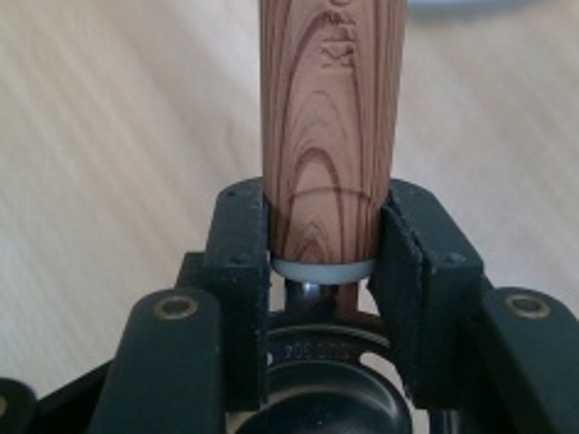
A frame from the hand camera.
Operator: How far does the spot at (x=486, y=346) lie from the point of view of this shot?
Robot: 69 mm.
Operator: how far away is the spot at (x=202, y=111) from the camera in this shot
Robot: 175 mm.
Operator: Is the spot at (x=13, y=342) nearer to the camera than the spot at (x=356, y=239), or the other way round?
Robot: The spot at (x=356, y=239).
